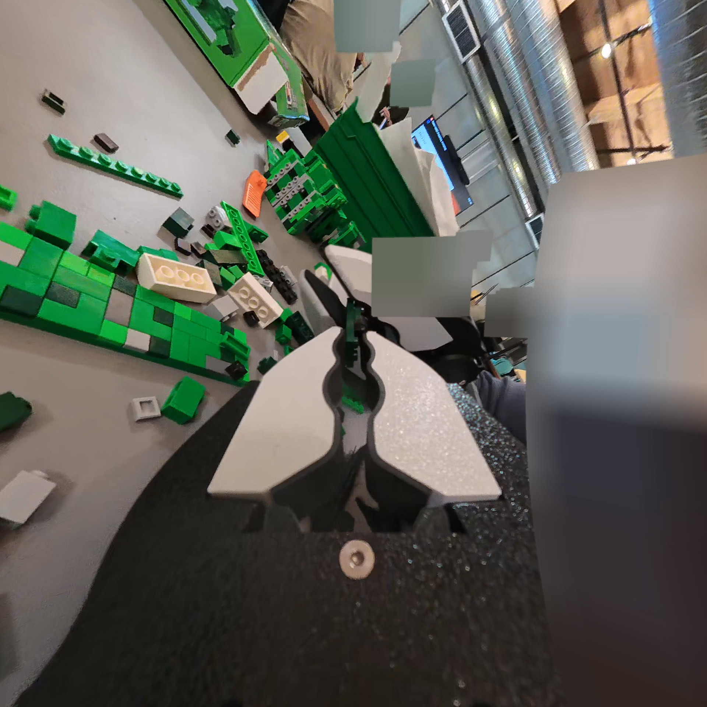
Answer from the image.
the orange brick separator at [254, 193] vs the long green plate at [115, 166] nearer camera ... long green plate
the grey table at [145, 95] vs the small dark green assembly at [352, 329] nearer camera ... small dark green assembly
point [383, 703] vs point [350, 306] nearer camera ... point [383, 703]
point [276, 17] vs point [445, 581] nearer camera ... point [445, 581]
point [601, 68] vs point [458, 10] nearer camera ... point [601, 68]
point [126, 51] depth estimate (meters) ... 0.224
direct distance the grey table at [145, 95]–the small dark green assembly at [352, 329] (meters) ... 0.246
